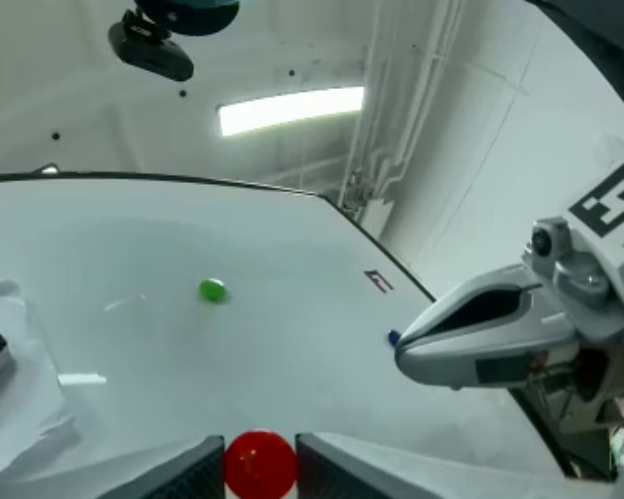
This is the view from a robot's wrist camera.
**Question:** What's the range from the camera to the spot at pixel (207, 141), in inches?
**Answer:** 93.5 in

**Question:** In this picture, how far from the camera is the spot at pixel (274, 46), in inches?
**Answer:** 88.0 in

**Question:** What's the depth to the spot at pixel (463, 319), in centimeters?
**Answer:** 17.8 cm

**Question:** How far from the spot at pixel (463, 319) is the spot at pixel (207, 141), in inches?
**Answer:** 104.6 in

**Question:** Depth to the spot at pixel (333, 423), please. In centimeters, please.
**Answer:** 22.8 cm

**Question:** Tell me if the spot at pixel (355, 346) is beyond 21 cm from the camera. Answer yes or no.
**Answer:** yes

